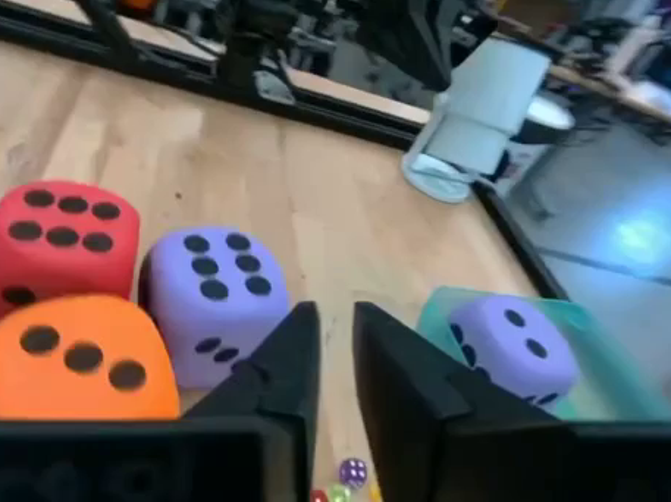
How far in front of the end effector tip, along its axis, is the purple die at x=516, y=350? 0.188 m
How far are the tips of the gripper jaws from the orange die at x=75, y=357? 0.159 m
Along the line the hand is pointing, how far ahead of the fingertips does the translucent green tray at x=611, y=394 lie? 0.240 m
